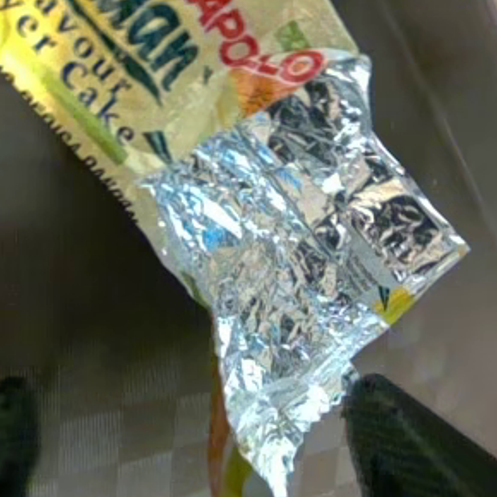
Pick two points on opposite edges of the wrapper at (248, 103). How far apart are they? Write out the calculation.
Physical size ≈ 5.1 cm
Opposite edges: (106, 184), (354, 45)
Size in the image = sqrt((354 - 106)^2 + (184 - 45)^2) = 284 px
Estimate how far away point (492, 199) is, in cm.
15.8
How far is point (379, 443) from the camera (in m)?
0.071
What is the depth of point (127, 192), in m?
0.094
